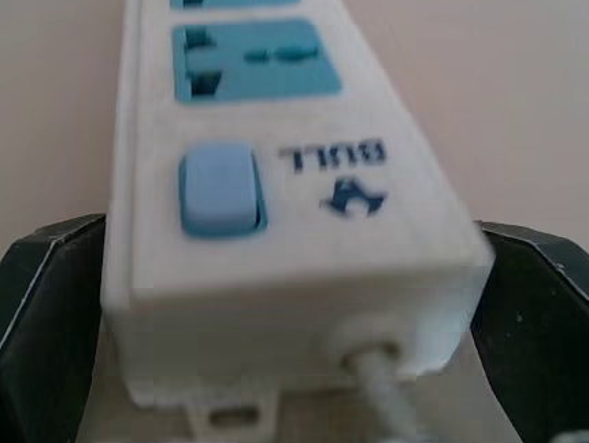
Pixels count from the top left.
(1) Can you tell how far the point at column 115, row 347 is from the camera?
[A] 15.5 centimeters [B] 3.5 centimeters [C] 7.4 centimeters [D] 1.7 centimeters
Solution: C
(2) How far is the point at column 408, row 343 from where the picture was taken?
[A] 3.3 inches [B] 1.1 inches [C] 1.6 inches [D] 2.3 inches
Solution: A
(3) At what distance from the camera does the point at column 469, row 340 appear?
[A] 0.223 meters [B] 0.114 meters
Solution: B
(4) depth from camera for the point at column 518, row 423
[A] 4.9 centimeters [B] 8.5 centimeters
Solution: B
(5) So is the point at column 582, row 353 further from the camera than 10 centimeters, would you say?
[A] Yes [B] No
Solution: B
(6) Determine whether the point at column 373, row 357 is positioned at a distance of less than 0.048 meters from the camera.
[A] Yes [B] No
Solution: B
